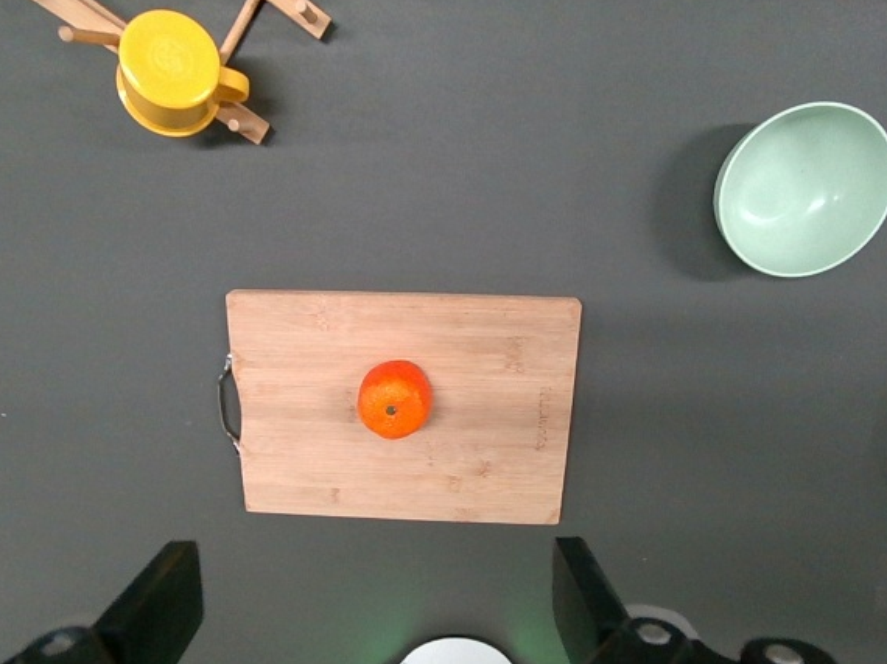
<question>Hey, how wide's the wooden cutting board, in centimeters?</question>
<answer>32.7 centimeters.</answer>
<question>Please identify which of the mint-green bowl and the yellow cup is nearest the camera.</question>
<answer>The yellow cup.</answer>
